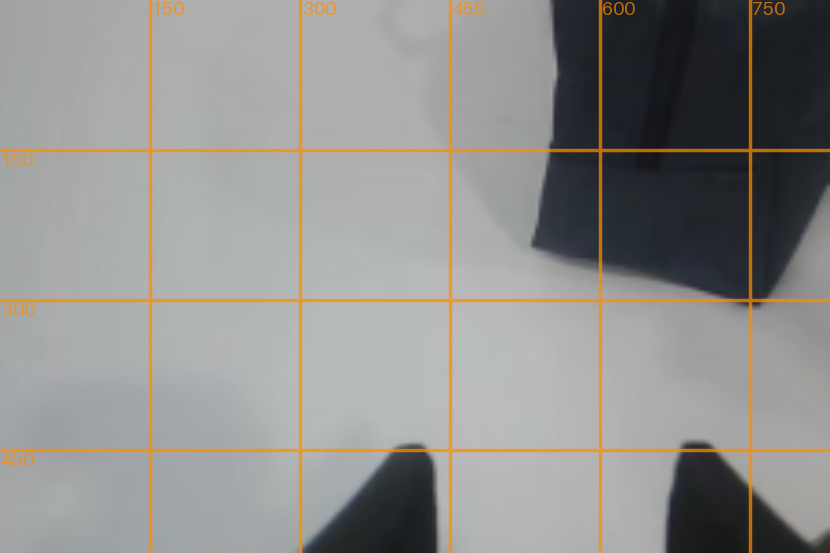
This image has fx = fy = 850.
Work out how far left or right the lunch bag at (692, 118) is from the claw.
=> Right by 6 cm
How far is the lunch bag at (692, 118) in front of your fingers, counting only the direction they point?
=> 26 cm
